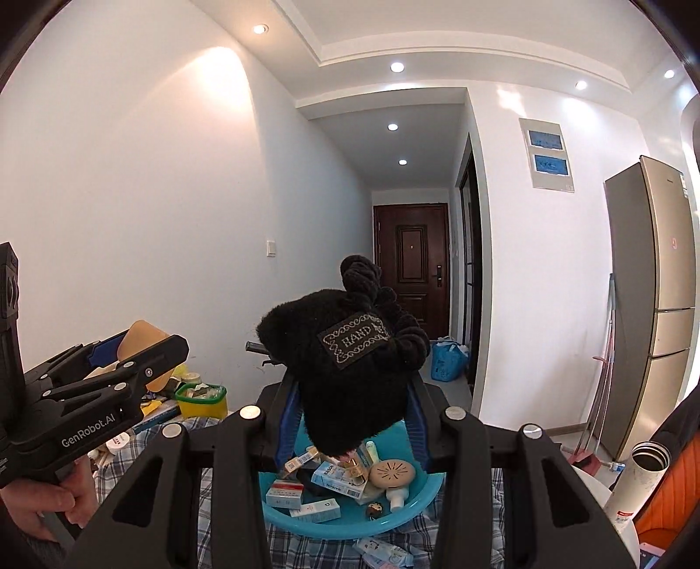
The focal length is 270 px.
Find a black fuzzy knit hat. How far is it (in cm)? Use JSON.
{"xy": [351, 346], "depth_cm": 9.5}
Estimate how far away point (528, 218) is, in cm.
129.3
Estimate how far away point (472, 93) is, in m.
1.295
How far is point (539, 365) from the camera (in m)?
1.332
